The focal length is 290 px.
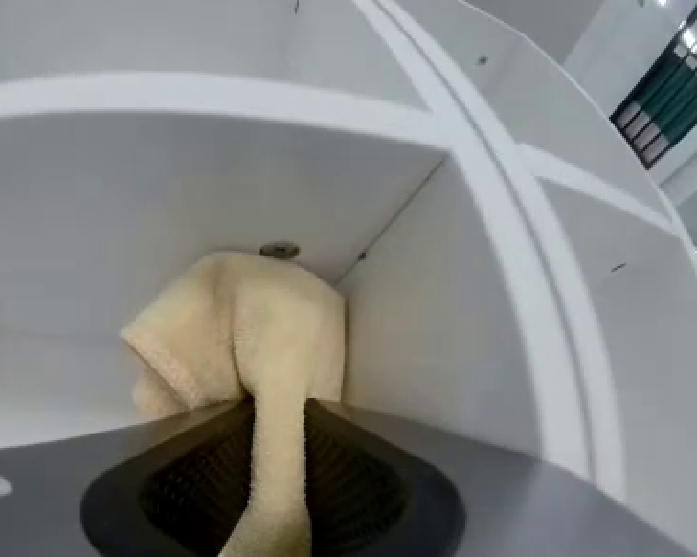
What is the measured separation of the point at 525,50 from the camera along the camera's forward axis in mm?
300

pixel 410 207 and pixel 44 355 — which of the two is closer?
pixel 410 207

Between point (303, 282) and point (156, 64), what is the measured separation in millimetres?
338

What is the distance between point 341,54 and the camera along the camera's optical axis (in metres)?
0.126

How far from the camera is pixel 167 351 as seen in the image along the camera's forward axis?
8.8 centimetres

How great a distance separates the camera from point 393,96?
0.293 ft

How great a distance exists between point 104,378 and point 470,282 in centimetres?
28.5

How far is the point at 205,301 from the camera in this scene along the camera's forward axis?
100 mm

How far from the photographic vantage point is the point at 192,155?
0.056 meters

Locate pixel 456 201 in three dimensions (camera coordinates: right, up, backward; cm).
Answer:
(2.7, 1.9, -7.0)

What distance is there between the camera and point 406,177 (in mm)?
78

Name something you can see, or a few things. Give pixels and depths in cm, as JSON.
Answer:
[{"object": "upright partition", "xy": [483, 278], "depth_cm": 6.4}, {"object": "cloth", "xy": [242, 343], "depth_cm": 10.1}]

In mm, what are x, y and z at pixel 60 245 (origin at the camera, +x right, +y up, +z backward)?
(-101, 11, -71)

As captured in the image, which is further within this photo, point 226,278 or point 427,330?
point 226,278

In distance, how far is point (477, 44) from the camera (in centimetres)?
29.9

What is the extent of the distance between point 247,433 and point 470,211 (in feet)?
0.326

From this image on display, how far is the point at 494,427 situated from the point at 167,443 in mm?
83

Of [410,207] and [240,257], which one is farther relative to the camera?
[240,257]
